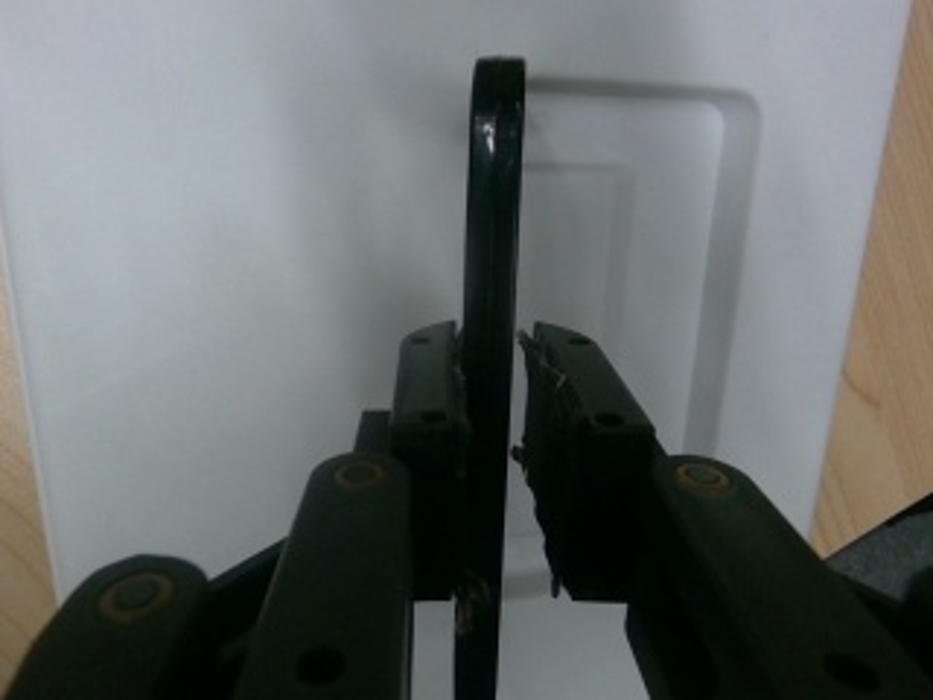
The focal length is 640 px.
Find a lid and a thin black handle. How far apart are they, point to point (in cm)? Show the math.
Lid: at (234, 263), depth ≈ 14.0 cm
Thin black handle: at (491, 220), depth ≈ 8.4 cm
Offset across the image ≈ 5.1 cm
Depth offset = 14.0 - 8.4 = 5.6 cm
Total distance = √(offset across the image² + depth offset²) = √(5.1² + 5.6²) = 7.6 cm
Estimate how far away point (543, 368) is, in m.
0.096
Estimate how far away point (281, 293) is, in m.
0.144
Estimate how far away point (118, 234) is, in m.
0.133
